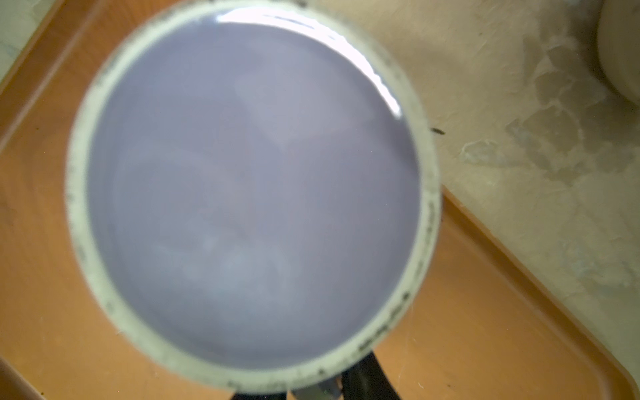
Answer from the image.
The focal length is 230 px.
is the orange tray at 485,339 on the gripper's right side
Yes
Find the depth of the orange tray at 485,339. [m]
0.130m
